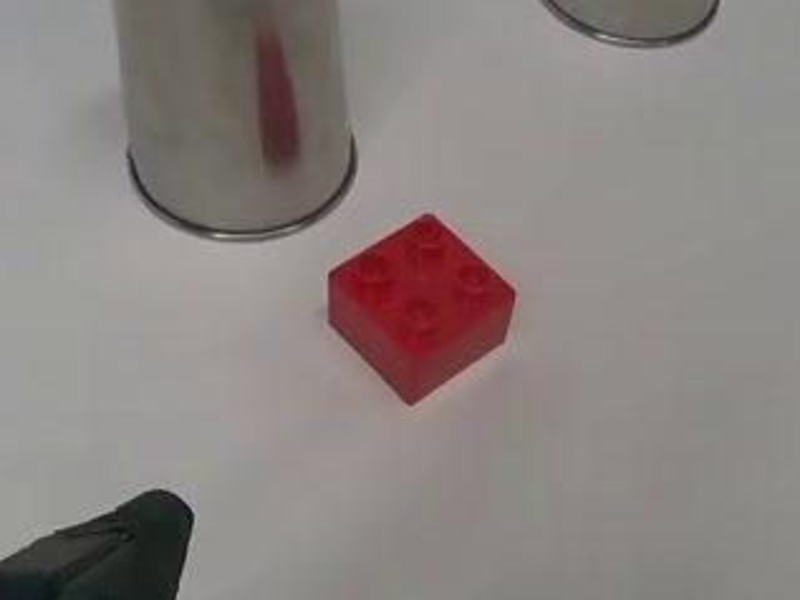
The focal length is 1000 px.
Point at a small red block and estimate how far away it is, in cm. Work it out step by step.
Pixel: (417, 301)
Edges: (377, 242), (464, 366)
Apparent size = √((464 - 377)² + (366 - 242)²) = 151 px
Physical size ≈ 3.5 cm
Distance = focal length · physical size / apparent size = 1000 · 3.5 / 151 = 23.2 cm
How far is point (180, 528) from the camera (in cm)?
10.3
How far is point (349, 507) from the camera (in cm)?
22.2
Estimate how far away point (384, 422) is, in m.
0.234
